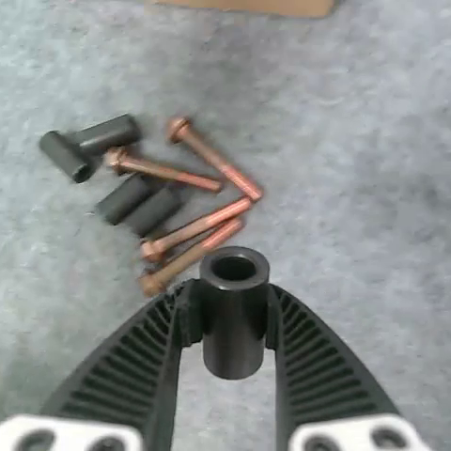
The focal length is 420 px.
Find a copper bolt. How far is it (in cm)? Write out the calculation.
Pixel: (153, 284)
Edge pixels: (143, 290), (242, 226)
Size in pixels = sqrt((242 - 143)^2 + (290 - 226)^2) = 118 px
Actual size: about 7.3 cm
Distance from the camera = focal length * actual size / size in pixels = 420 * 7.3 / 118 = 26.0 cm
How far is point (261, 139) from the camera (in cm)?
27.7
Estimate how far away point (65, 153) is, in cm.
27.1
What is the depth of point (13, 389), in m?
0.279
